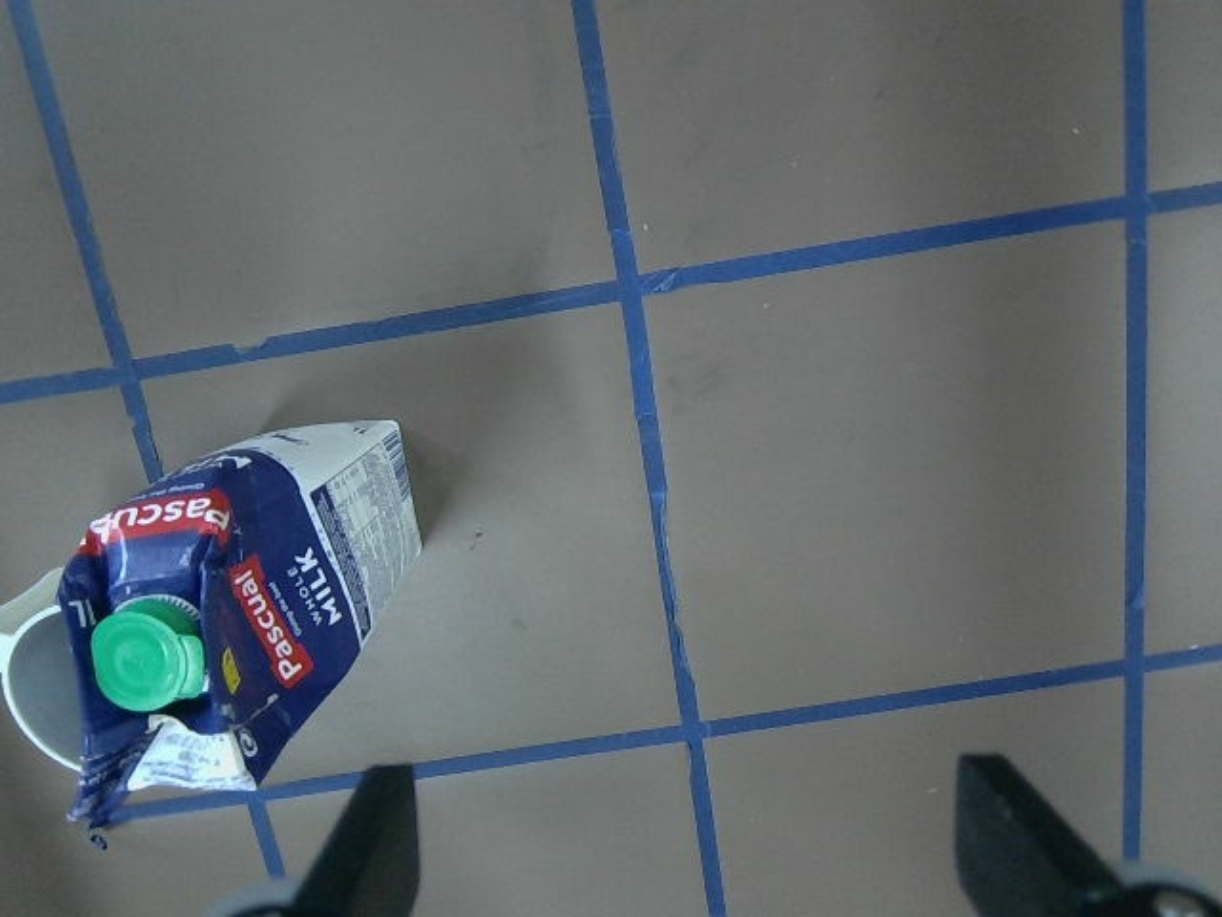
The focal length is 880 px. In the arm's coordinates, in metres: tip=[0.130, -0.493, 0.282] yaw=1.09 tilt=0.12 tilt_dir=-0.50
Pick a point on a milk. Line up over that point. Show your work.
Milk: at (270, 610)
Where the gripper would land: (641, 458)
Gap right in the image ~ -0.126 m
Gap up in the image ~ -0.016 m
Image right, in the arm's axes = (cos(yaw), sin(yaw)) = (cos(1.09), sin(1.09)) = (0.462, 0.887)
Image up, in the arm's axes = (-sin(yaw), cos(yaw)) = (-0.887, 0.462)
Move = gap right * image right + gap up * image up = -0.126 * (0.462, 0.887) + (-0.016) * (-0.887, 0.462) = (-0.044, -0.119) m
New position = tip + move = (0.130, -0.493) + (-0.044, -0.119) = (0.086, -0.612) m
Distance to move = sqrt((-0.044)**2 + (-0.119)**2) = 0.127 m
Lined up to begin with (within 0.02 m)? 0.127 >= 0.02, so no
